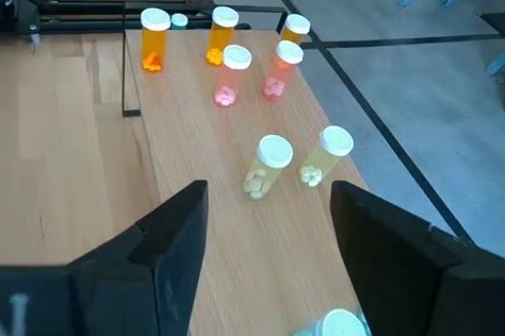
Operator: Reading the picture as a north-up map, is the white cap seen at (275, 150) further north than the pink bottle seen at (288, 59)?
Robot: no
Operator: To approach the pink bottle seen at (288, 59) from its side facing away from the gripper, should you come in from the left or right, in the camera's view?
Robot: right
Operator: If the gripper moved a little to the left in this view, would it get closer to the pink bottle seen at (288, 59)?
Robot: no
